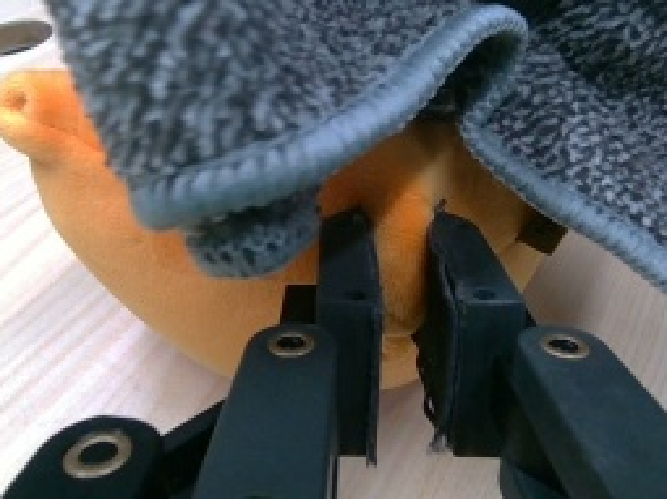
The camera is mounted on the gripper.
- What depth would a depth sensor at the camera report for the surface at column 367, row 401? (in cm)
= 8
- At what distance from the camera does the orange plush toy at column 184, row 296 appear? (in cm)
= 12
- how far is the orange plush toy at column 184, row 296 from the surface at column 425, row 267 in real life
(in cm)
= 5
- How far are the surface at column 652, row 69 and the surface at column 634, row 354 from each other? (in cm)
= 11
- How much distance lies between the surface at column 547, row 32 and the surface at column 367, row 401, point to point? (in cm)
= 7
